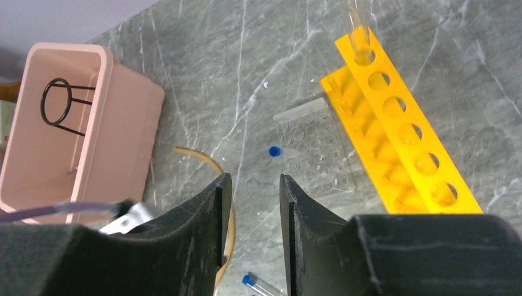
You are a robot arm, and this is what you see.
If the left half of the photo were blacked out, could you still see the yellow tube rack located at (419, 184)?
yes

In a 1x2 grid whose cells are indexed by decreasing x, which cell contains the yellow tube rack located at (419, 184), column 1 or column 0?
column 0

